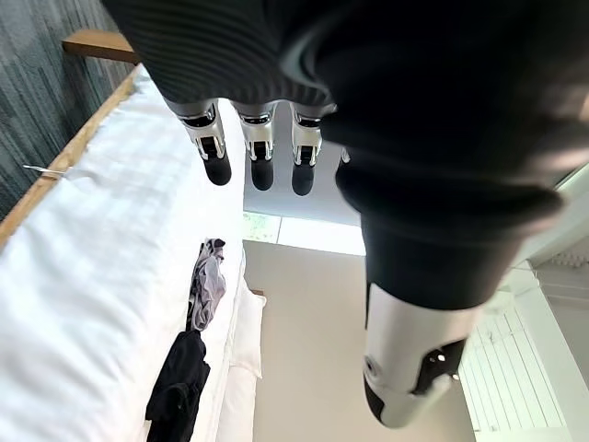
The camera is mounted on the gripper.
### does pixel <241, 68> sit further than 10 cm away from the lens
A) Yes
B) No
B)

